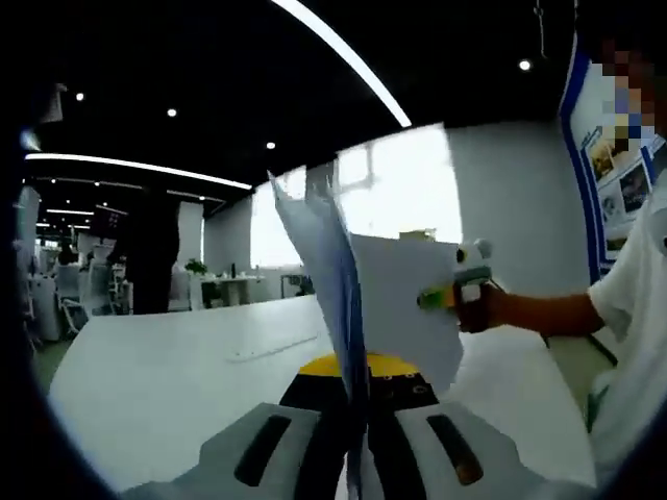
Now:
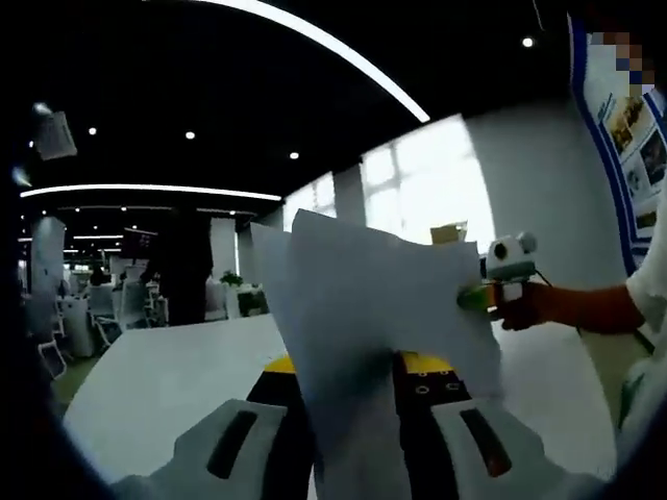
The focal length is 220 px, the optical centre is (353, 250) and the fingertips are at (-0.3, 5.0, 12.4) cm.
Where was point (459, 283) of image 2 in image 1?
[427, 283]
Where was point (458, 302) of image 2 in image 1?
[418, 302]
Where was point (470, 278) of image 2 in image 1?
[446, 282]
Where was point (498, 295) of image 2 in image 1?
[457, 296]
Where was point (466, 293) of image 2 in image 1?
[427, 293]
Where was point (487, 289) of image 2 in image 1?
[446, 289]
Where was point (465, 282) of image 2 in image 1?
[434, 283]
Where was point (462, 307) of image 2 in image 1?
[421, 307]
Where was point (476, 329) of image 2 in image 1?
[438, 330]
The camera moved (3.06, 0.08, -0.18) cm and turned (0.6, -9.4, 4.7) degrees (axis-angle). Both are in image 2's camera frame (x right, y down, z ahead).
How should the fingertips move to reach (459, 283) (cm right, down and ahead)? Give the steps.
Same point in image 1: (427, 283)
Lens distortion: too large to triangulate
Depth by eye: about 23.8 cm
Right of the camera: about 12.5 cm
Down from the camera: about 3.9 cm
From the fingertips = (right, down, depth) - fingertips = (12.5, 3.9, 23.8) - (-0.3, 5.0, 12.4) = (12.8, -1.1, 11.4) cm
Between the fingers? no
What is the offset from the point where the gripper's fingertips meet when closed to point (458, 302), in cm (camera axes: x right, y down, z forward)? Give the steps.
Same point in image 1: (418, 302)
Lens distortion: small
With the camera's turn undone = (418, 302) rotated by (-0.6, 9.4, -4.7) degrees = (464, 301)
Shift in x = 464 - 458 = 6 px, too small to triangulate
Depth by eye: about 23.2 cm
Right of the camera: about 12.2 cm
Down from the camera: about 6.1 cm
From the fingertips = (right, down, depth) - fingertips = (12.2, 6.1, 23.2) - (-0.3, 5.0, 12.4) = (12.5, 1.1, 10.8) cm
Between the fingers? no
